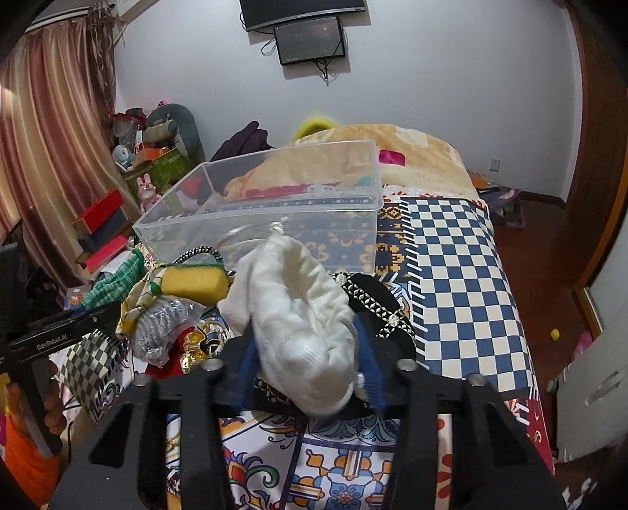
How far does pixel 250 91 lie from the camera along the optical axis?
4.265 feet

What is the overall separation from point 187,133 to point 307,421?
185.8 cm

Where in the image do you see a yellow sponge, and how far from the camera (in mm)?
(194, 281), 195 mm

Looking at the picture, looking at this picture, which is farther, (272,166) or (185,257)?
(272,166)

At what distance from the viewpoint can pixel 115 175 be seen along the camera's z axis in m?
1.295

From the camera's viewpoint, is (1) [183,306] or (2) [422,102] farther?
(2) [422,102]

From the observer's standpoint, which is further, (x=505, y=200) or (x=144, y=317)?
(x=505, y=200)

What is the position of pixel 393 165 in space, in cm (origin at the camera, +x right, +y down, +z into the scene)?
(24.0, -26.3, 60.7)

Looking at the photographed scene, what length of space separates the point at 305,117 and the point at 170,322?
1569 mm

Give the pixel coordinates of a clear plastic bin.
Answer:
(275, 216)

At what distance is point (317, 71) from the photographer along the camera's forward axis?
3.799ft

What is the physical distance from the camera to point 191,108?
1407 mm

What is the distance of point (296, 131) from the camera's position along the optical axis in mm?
1463

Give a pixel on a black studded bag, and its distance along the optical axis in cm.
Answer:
[377,310], 15.6 cm

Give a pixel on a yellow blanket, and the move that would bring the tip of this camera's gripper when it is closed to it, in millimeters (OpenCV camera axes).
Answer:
(393,153), offset (270, -372, 548)

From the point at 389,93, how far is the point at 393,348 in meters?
1.581

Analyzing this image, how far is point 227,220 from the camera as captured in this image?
189 millimetres

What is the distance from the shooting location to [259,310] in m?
0.092

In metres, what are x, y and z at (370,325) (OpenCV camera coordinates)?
(0.028, 0.028, 0.100)

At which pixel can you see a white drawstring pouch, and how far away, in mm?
(294, 302), 100 mm

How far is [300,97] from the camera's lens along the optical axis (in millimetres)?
1294

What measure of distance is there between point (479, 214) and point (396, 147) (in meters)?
0.530
